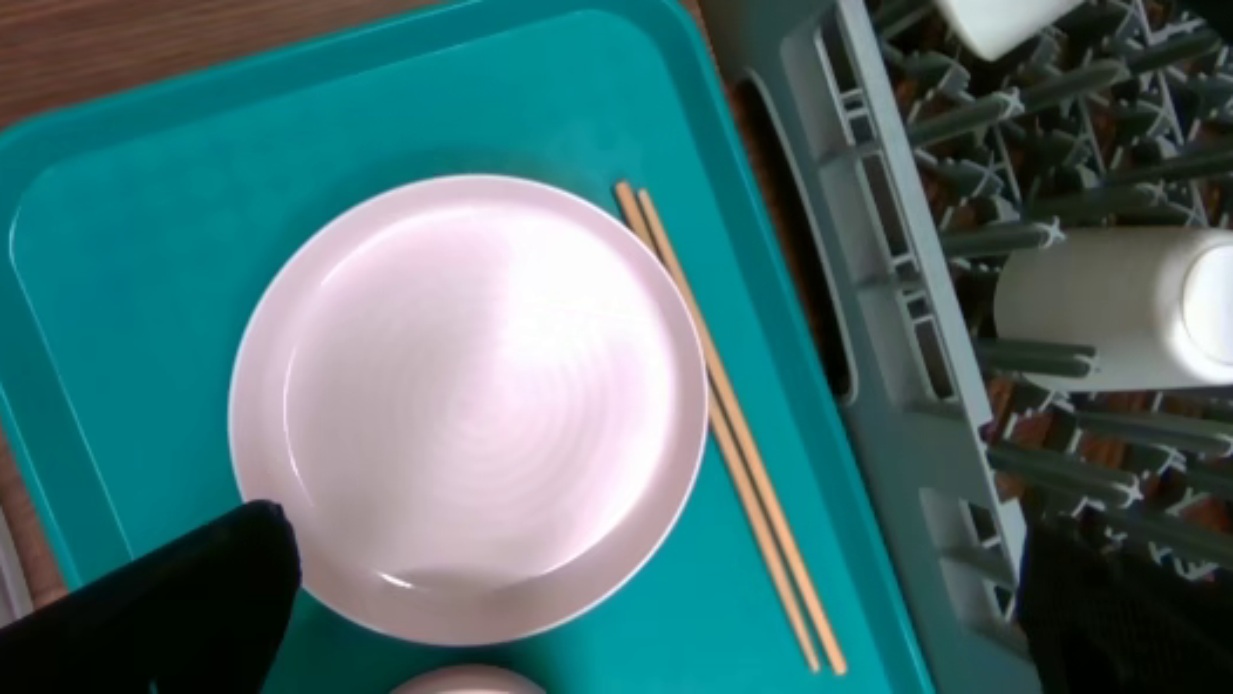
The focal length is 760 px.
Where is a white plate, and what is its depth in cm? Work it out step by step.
Position in the image: (467, 423)
Edge pixels: (341, 215), (599, 598)
Size in pixels = √((599 − 341)² + (598 − 215)²) = 462 px
Actual size ≈ 18.6 cm
Distance = focal length × actual size / size in pixels = 760 × 18.6 / 462 = 30.6 cm
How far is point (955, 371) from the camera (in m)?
0.265
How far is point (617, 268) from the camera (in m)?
0.330
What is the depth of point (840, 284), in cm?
32.0
